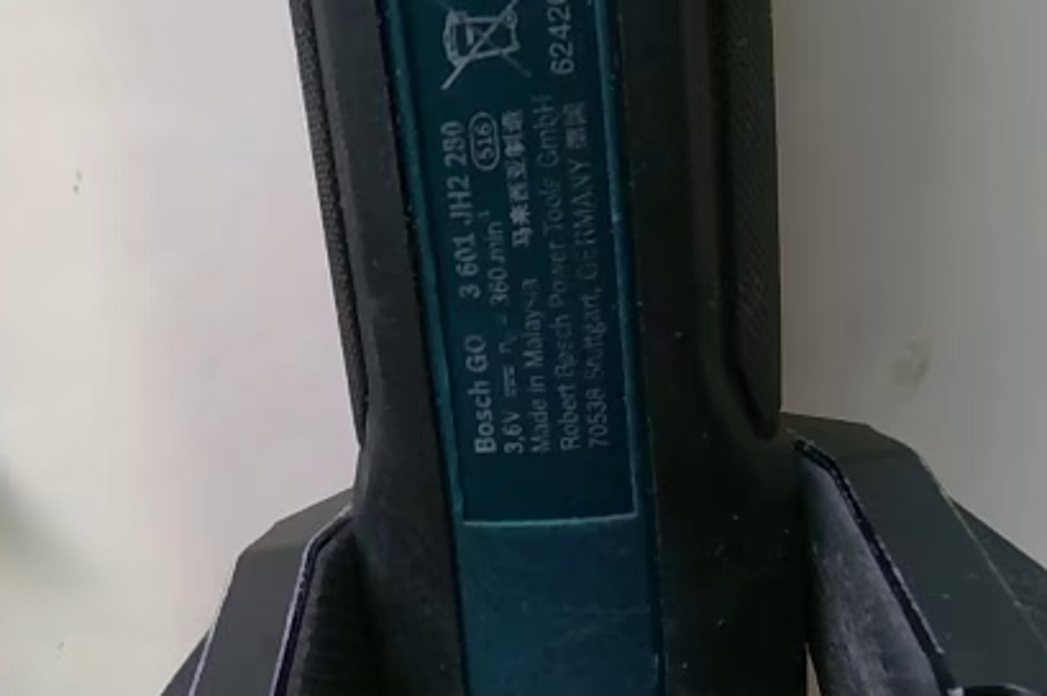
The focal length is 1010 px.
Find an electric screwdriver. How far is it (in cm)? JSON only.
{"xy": [533, 1], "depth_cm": 6.2}
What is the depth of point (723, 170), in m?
0.066
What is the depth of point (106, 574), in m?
0.122
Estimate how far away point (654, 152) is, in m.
0.064
